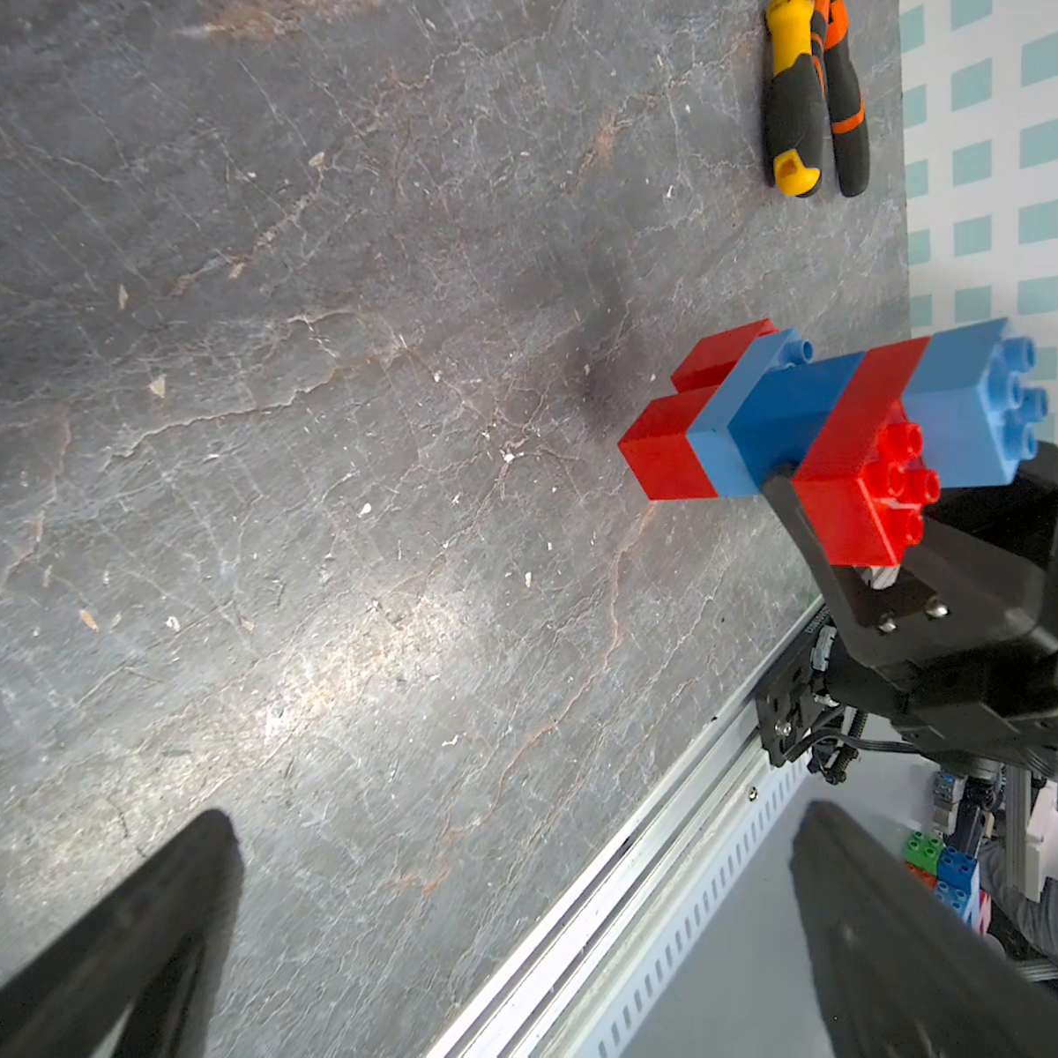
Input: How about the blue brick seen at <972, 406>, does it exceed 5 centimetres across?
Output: no
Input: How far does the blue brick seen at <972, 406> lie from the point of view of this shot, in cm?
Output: 15.7 centimetres
